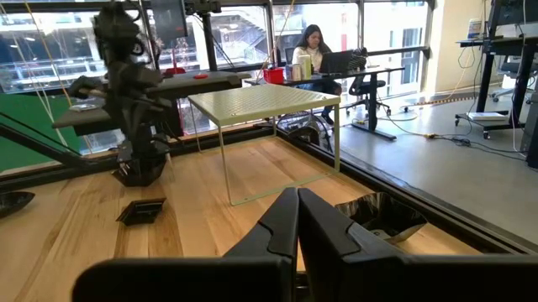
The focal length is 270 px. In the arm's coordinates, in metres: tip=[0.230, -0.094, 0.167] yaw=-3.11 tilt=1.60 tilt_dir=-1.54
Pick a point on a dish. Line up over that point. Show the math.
Dish: at (382, 215)
Spot straight below the gripper: below the picture
Gap right in the picture: about 0.125 m
Gap up in the picture: about 0.236 m
Picture right, in the arm's axes = (cos(yaw), sin(yaw)) = (cos(-3.11), sin(-3.11)) = (-1.000, -0.032)
Picture up, in the arm's axes = (-sin(yaw), cos(yaw)) = (0.032, -1.000)
Move = gap right * picture right + gap up * picture up = 0.125 * (-1.000, -0.032) + 0.236 * (0.032, -1.000) = (-0.117, -0.240) m
Goal = tip + move = (0.230, -0.094) + (-0.117, -0.240) = (0.113, -0.334) m
Distance to move = sqrt((-0.117)^2 + (-0.240)^2) = 0.267 m
Lined up to begin with (within 0.02 m)? 0.267 >= 0.02, so no
